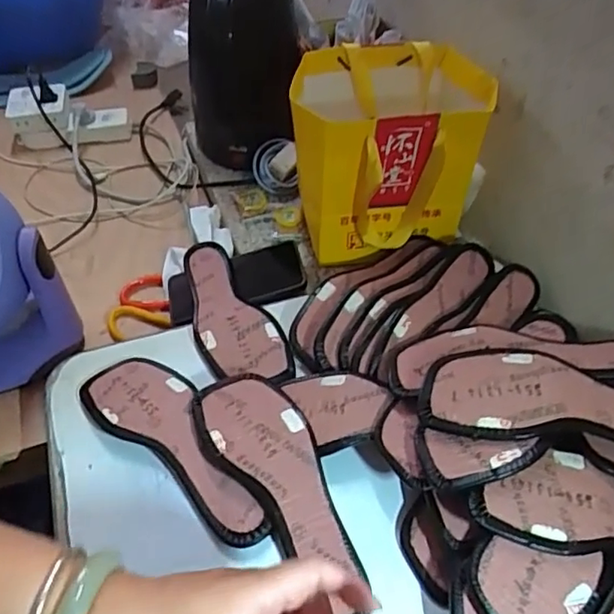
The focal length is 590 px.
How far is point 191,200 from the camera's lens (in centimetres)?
82.0

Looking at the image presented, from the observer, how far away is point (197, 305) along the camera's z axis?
2.116ft

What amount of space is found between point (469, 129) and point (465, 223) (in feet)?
0.522

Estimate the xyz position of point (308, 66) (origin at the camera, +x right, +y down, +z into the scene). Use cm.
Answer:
(0.1, -27.5, 66.9)

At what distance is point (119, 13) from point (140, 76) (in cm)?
32.0

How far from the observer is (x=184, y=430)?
0.521m

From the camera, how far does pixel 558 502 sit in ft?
1.410

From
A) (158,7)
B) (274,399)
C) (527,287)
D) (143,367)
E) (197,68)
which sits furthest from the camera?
(158,7)

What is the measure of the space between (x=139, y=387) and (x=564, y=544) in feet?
1.242

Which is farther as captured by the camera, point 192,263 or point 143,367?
point 192,263

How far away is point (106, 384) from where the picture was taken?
1.847 ft

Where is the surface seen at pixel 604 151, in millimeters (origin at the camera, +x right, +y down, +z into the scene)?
(274, -143, 539)

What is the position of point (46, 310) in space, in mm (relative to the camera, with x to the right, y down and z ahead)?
(-268, 3, 602)

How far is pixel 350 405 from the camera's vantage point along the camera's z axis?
20.30 inches

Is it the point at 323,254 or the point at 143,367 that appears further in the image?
the point at 323,254

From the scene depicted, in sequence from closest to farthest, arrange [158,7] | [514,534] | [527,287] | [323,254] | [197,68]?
1. [514,534]
2. [527,287]
3. [323,254]
4. [197,68]
5. [158,7]

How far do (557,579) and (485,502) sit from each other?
69mm

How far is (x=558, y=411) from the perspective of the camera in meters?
0.445

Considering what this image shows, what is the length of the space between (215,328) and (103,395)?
0.418 feet

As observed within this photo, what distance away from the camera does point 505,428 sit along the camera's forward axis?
0.440m

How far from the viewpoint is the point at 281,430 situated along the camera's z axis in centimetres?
50.2

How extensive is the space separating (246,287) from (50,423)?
290 mm

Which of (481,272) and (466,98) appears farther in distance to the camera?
(466,98)
